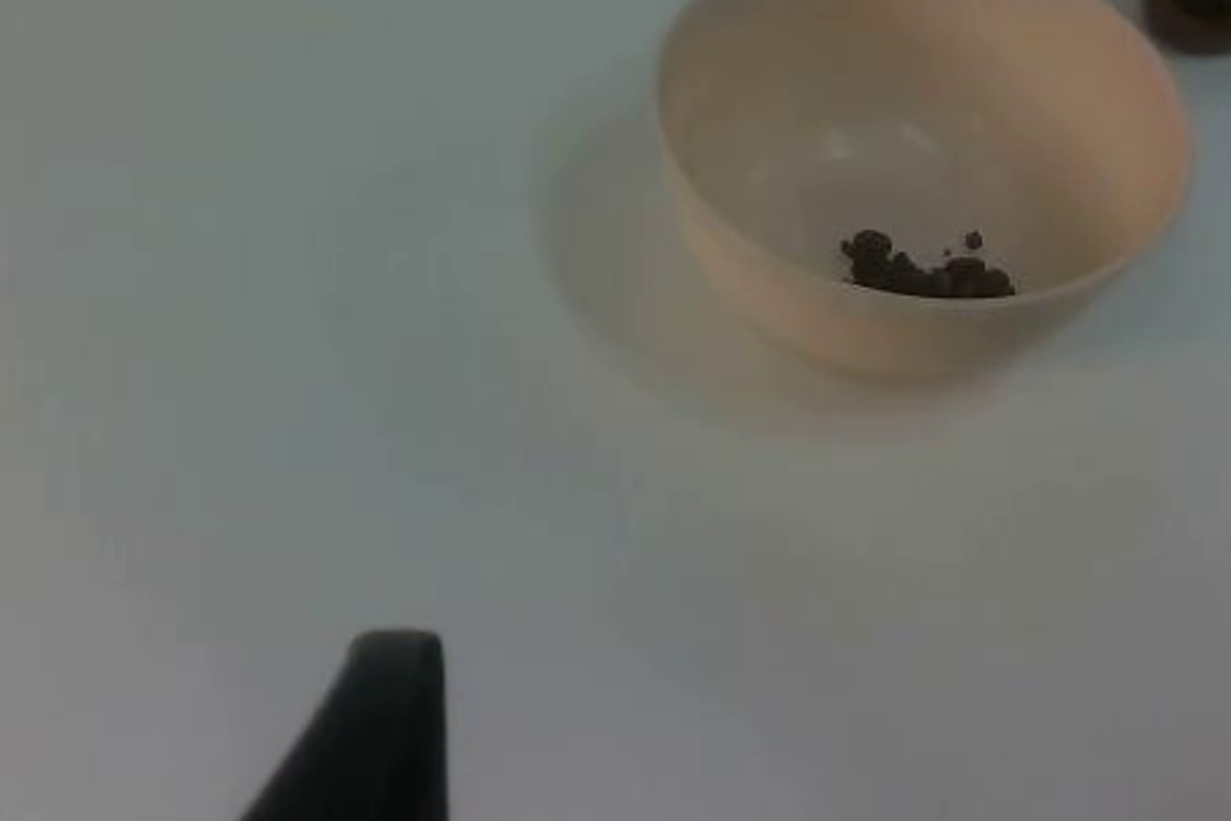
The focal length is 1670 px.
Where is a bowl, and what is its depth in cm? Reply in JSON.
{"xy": [923, 88], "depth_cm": 52.4}
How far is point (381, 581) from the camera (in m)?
0.44
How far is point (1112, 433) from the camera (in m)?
0.47
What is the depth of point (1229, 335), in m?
0.50
